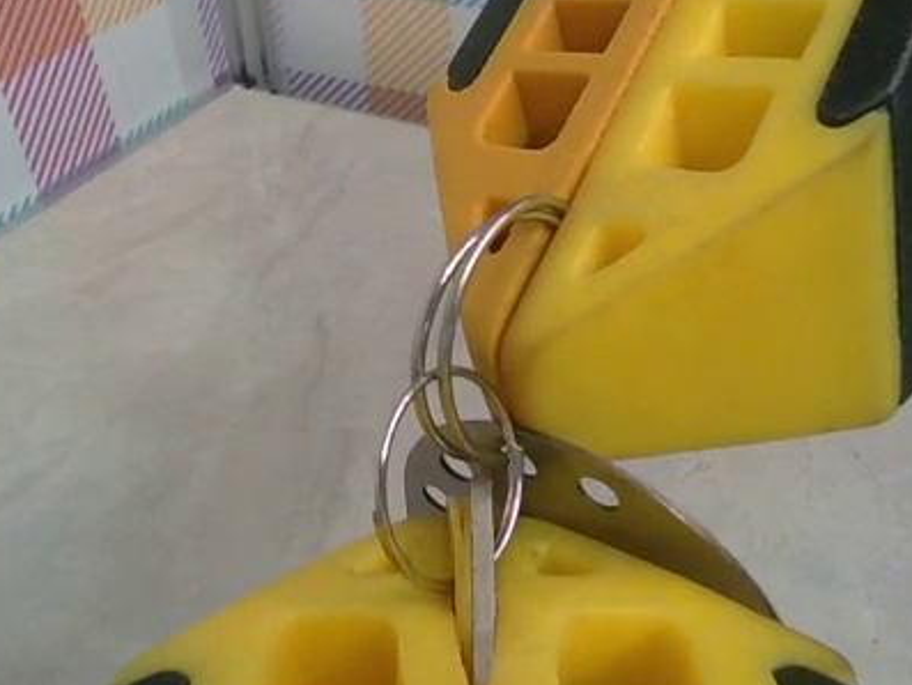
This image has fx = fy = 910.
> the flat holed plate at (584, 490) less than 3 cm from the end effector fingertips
yes
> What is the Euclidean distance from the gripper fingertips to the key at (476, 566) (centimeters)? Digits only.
2.2
